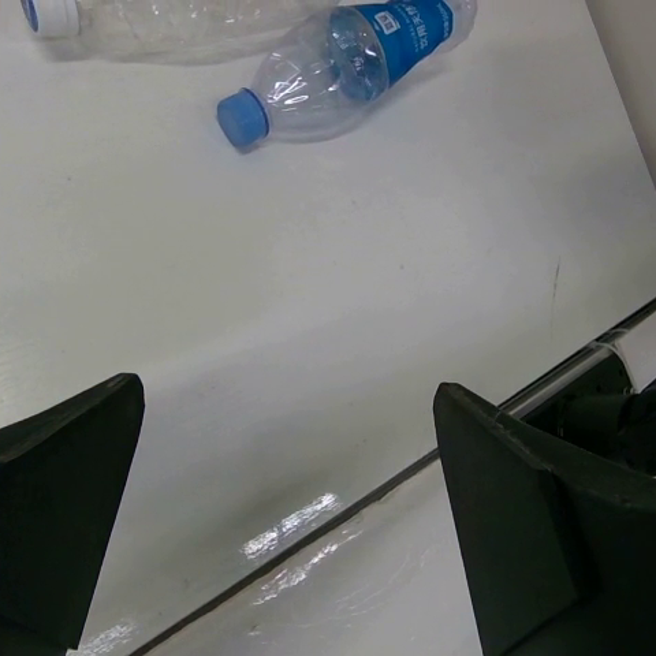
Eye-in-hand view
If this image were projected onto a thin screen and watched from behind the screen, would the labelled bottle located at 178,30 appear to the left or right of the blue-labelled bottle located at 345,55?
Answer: right
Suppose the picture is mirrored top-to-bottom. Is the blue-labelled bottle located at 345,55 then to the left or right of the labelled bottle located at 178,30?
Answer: right
